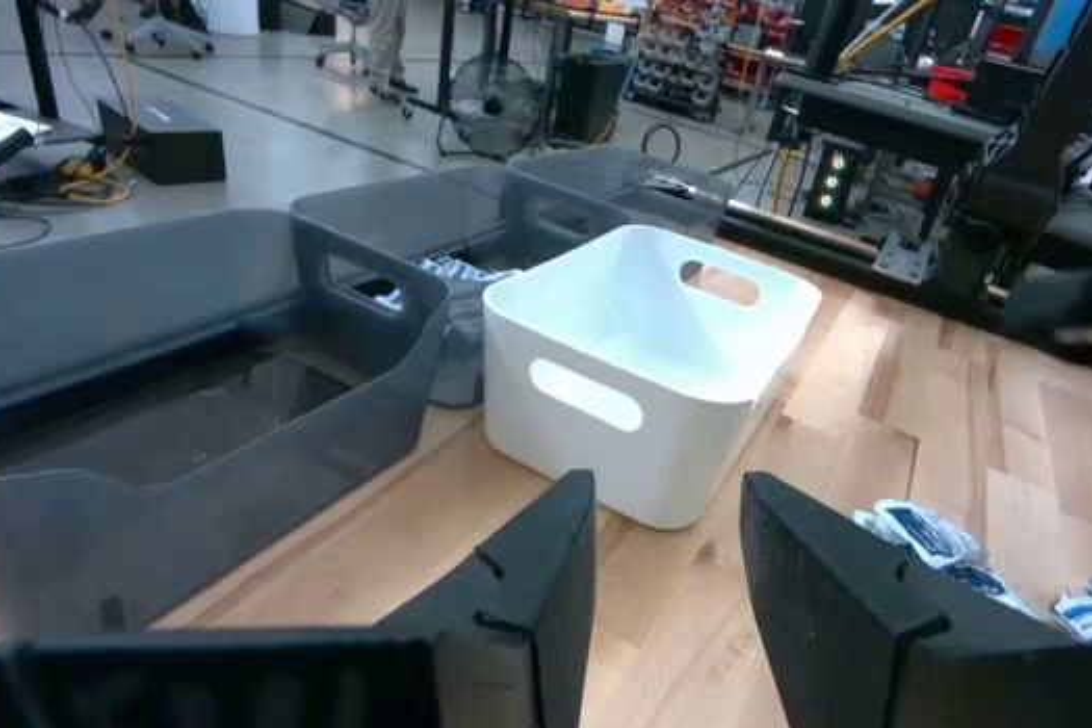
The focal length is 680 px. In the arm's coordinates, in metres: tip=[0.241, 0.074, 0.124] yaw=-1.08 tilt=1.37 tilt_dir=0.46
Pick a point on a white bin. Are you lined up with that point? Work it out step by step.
White bin: at (635, 394)
Spot straight below the gripper: below the image
Error right in the image ≈ 0.014 m
Error up in the image ≈ 0.159 m
Image right, in the arm's axes = (cos(yaw), sin(yaw)) = (cos(-1.08), sin(-1.08)) = (0.471, -0.882)
Image up, in the arm's axes = (-sin(yaw), cos(yaw)) = (0.882, 0.471)
Move = error right * image right + error up * image up = 0.014 * (0.471, -0.882) + 0.159 * (0.882, 0.471) = (0.147, 0.063) m
Goal = tip + move = (0.241, 0.074) + (0.147, 0.063) = (0.388, 0.137) m
Length of the move = sqrt(0.147^2 + 0.063^2) = 0.160 m
Lined up (within 0.02 m)? 0.160 >= 0.02, so no
